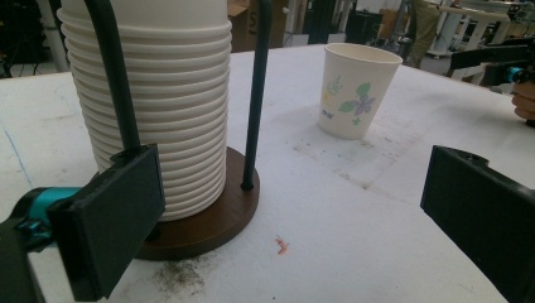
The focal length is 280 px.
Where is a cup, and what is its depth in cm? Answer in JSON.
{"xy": [361, 66], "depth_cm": 23.3}
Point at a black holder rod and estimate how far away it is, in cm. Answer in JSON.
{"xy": [251, 148], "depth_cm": 16.2}
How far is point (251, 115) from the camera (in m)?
0.150
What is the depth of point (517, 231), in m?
0.061
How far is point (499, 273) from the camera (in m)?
0.066
